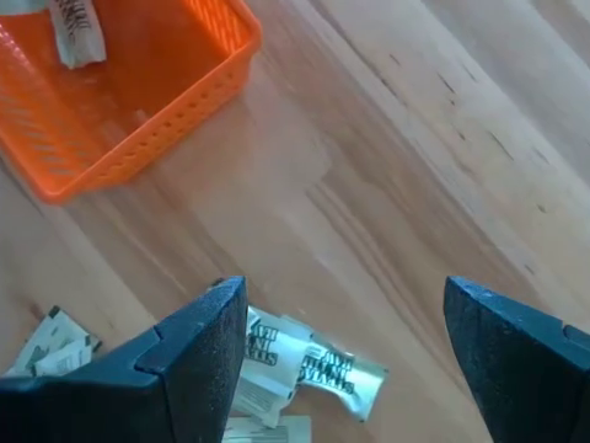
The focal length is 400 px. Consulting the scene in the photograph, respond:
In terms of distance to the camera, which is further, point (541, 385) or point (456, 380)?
point (456, 380)

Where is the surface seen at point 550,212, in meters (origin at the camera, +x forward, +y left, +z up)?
(0.208, -0.138, 0.005)

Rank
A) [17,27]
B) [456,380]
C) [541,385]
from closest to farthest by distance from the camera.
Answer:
[541,385], [456,380], [17,27]

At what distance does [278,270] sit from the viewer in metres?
0.215

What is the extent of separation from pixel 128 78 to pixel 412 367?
8.67 inches

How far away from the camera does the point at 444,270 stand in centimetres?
21.0

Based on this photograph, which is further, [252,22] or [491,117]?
[491,117]

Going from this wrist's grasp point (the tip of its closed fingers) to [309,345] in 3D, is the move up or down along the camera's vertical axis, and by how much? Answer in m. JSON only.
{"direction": "down", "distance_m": 0.045}

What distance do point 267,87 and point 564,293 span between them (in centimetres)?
19.5

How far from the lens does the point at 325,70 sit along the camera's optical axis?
21.9 cm

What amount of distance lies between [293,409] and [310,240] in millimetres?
90

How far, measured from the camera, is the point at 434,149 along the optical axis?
0.699 ft

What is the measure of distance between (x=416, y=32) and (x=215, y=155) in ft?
0.423

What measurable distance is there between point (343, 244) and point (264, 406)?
0.094m

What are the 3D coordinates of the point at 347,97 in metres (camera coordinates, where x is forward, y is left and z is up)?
(0.217, -0.029, 0.067)

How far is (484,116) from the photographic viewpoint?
0.696ft

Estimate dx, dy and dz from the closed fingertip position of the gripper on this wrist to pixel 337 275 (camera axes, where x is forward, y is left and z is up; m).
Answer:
(0.105, -0.007, -0.010)

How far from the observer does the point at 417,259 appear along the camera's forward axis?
21.1cm

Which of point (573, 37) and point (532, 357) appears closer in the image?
point (532, 357)

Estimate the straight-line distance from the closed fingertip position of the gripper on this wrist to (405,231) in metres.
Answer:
0.113

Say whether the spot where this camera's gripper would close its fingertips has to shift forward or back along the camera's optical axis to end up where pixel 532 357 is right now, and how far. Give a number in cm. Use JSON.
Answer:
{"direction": "back", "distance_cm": 4.0}

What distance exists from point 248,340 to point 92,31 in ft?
0.588

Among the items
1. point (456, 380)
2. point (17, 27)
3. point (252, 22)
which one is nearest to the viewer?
point (252, 22)

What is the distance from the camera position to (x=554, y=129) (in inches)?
8.26

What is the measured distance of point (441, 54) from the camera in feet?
0.705

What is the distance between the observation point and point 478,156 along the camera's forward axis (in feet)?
0.694

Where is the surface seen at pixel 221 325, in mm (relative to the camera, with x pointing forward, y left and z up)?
(84, 15, -22)
